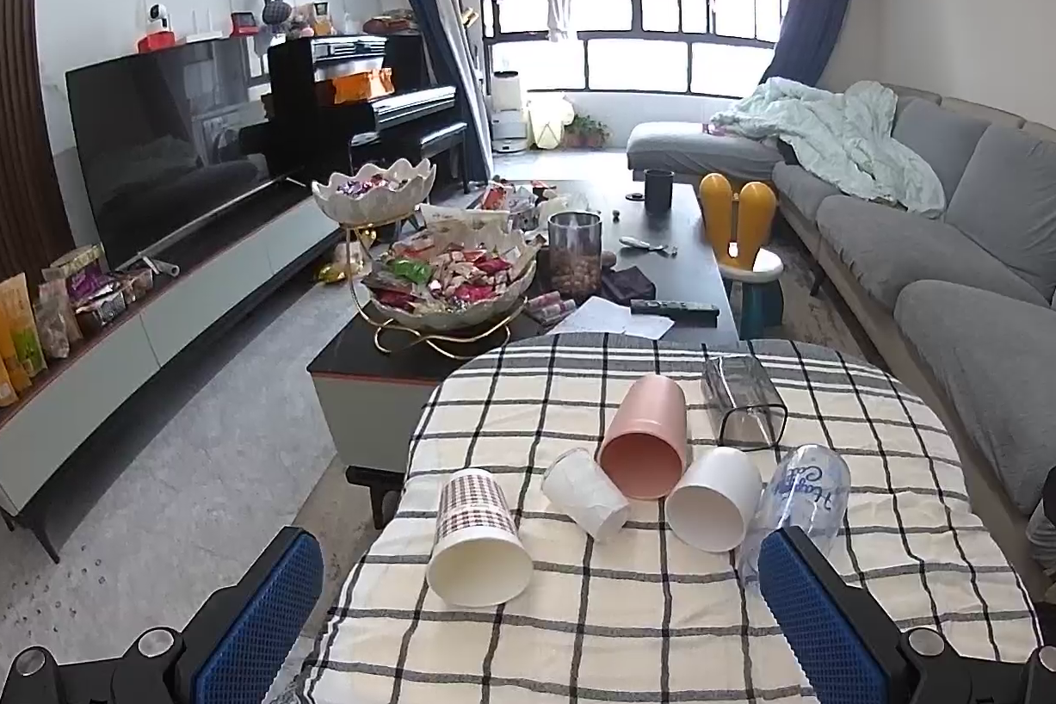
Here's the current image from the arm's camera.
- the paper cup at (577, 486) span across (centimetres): 4.4
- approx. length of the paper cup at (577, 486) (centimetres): 7.6
